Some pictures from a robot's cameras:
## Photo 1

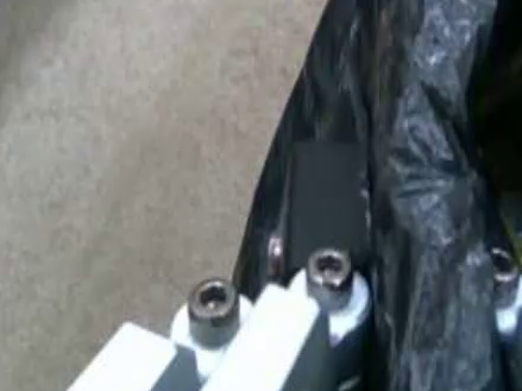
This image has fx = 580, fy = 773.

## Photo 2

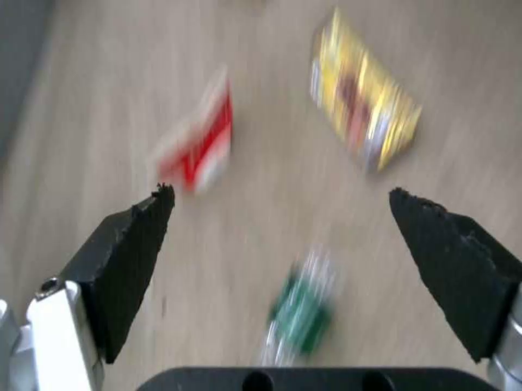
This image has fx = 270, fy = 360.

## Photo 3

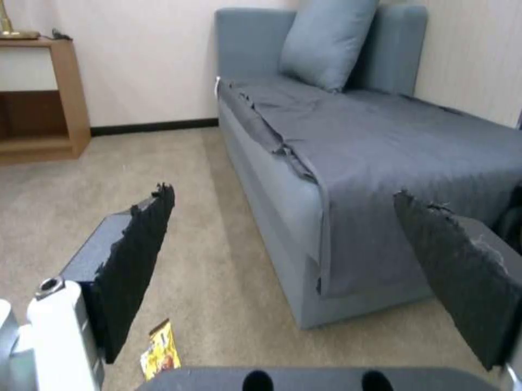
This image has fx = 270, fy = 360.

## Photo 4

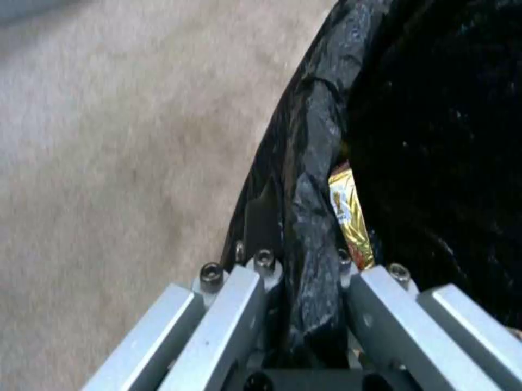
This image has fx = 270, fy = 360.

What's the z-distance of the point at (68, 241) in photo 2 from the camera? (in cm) 51.7 centimeters
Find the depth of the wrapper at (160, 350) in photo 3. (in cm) 58.5 centimeters
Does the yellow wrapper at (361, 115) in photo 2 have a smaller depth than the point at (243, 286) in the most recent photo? no
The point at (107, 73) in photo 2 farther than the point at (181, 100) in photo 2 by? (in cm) 12.1 centimeters
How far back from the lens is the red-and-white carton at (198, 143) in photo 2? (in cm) 44.3 centimeters
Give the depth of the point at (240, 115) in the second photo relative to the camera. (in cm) 44.3 centimeters
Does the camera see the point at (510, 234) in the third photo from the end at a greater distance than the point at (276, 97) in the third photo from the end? no
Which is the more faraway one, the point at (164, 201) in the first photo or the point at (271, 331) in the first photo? the point at (164, 201) in the first photo
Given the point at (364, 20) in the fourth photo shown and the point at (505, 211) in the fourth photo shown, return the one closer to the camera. the point at (364, 20) in the fourth photo shown
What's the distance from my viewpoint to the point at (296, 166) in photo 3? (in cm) 56.8 centimeters
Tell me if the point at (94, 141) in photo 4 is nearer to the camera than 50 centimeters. yes
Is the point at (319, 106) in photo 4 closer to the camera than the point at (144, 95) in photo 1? yes
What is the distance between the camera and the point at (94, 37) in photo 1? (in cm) 54.5 centimeters
